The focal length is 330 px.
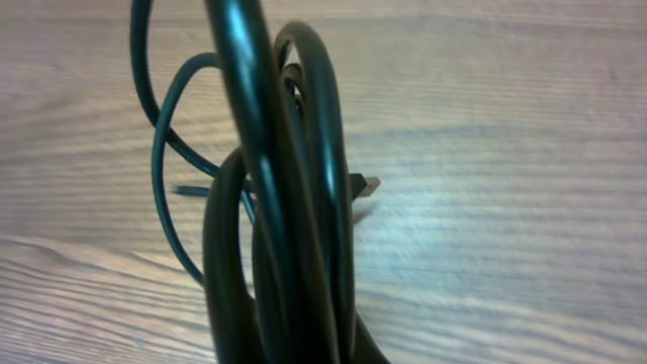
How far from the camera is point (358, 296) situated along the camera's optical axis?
7.95 inches

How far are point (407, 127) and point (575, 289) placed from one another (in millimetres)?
141

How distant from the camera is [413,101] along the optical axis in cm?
24.4

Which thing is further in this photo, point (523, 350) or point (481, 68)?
point (481, 68)

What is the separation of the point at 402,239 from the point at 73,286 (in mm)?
228

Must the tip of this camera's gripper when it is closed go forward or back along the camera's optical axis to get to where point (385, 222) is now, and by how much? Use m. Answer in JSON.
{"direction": "forward", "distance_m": 0.121}

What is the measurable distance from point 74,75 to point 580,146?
0.409 metres

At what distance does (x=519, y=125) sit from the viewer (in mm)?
227

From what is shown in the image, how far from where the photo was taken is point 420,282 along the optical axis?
201mm

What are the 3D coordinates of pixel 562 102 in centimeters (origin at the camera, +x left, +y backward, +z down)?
(-17.1, -23.0, -5.5)

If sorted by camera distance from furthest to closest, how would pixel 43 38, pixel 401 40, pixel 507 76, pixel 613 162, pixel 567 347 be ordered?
1. pixel 43 38
2. pixel 401 40
3. pixel 507 76
4. pixel 613 162
5. pixel 567 347

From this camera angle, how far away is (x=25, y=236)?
0.796 feet

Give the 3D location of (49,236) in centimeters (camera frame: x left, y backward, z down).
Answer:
(20.1, -24.1, 4.1)

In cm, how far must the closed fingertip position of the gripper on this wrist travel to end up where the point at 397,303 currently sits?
12.0

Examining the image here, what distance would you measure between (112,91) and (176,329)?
0.205m

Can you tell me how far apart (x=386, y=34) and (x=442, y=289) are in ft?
0.652

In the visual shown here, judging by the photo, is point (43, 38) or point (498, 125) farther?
point (43, 38)

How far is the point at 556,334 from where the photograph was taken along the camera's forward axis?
183 millimetres

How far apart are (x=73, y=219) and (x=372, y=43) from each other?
268mm

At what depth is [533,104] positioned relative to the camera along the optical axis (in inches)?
9.13

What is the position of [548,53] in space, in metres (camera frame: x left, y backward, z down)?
(-0.171, -0.244, -0.096)

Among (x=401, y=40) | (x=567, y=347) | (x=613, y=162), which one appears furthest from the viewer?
(x=401, y=40)

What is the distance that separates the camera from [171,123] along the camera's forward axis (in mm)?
262

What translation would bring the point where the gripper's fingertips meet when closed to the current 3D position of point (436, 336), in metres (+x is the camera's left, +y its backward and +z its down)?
(-0.068, -0.095, 0.056)

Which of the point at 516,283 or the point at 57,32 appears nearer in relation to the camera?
the point at 516,283

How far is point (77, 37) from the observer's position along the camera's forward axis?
0.308 metres

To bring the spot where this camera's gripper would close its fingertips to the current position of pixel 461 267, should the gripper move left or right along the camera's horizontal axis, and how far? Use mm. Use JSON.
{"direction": "right", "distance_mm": 87}
